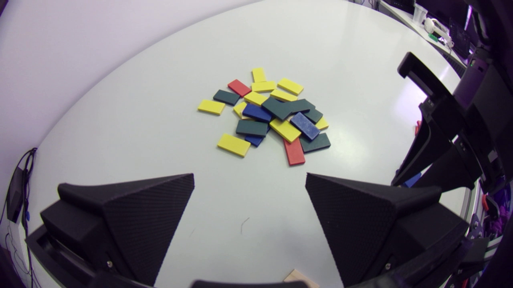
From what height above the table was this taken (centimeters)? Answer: The camera is at 21.9 cm.
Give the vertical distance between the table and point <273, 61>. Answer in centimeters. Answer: Its height is 0.0 cm.
